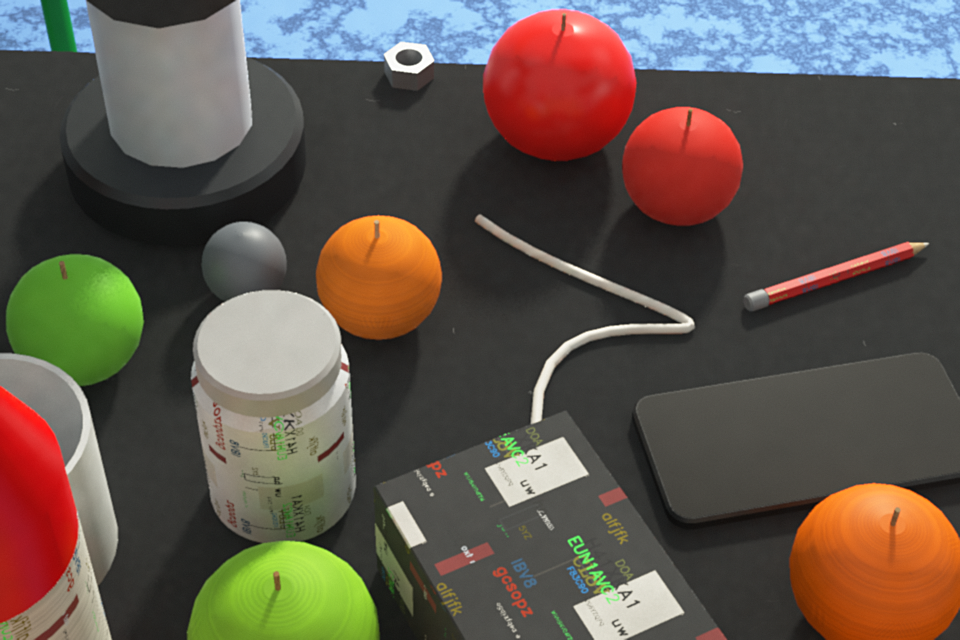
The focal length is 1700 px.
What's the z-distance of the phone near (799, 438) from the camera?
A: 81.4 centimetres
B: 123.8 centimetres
A: 81.4 centimetres

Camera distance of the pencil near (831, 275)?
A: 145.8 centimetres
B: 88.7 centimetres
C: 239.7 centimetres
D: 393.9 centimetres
B: 88.7 centimetres

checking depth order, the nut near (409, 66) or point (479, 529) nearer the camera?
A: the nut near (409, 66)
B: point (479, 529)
B: point (479, 529)

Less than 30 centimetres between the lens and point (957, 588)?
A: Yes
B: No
B: No

